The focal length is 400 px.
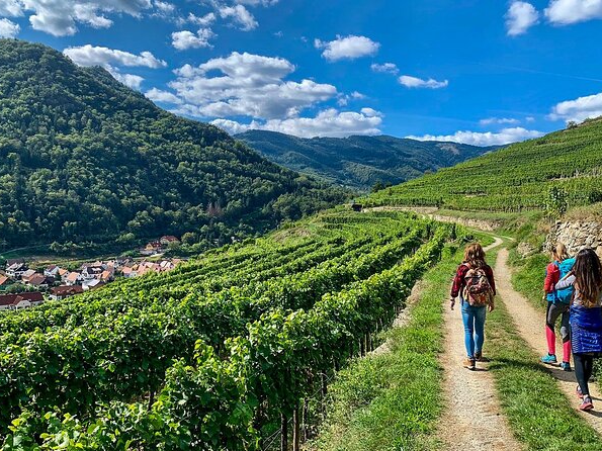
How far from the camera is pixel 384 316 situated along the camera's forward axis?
518 inches

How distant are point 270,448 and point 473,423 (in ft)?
13.2

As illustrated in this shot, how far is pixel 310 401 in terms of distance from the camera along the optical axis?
7.72 meters

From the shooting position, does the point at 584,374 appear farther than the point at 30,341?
No

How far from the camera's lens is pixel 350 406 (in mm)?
7130

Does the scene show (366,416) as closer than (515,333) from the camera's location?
Yes

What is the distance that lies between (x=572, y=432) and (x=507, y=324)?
21.0 ft

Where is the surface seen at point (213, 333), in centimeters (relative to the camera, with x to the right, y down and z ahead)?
(-246, 306, 1138)

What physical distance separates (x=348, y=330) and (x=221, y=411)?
5085 mm

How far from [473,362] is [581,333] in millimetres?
2478

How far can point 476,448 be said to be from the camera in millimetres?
5218

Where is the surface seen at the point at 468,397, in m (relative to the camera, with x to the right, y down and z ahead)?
(2.82, 2.90, 6.65)

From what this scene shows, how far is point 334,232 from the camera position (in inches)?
2241

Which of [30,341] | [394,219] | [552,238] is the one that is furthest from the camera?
[394,219]

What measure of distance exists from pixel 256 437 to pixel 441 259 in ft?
87.2

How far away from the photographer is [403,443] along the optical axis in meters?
5.39

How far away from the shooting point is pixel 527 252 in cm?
2394

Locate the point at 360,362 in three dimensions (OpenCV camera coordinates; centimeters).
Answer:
(137, 314, 911)

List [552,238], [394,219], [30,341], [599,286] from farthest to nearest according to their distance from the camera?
[394,219] > [552,238] > [30,341] > [599,286]

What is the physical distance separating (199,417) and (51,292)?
76.1 m

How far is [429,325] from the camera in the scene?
11386mm

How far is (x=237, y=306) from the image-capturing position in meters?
12.0
